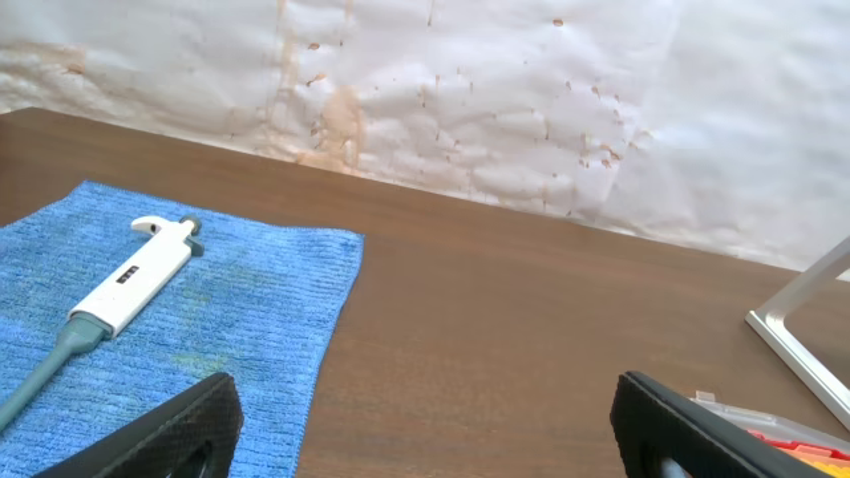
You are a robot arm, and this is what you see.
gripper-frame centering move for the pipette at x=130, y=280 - Left by 22.1 centimeters; down by 9.0 centimeters
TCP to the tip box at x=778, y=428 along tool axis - 19.4 centimeters
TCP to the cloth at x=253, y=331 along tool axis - 18.1 centimeters
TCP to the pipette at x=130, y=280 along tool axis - 18.1 centimeters
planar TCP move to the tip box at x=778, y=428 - Right by 28.6 centimeters; down by 22.1 centimeters
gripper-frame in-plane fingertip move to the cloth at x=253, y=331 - Left by 13.6 centimeters; down by 13.1 centimeters
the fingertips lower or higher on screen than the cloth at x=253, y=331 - Lower
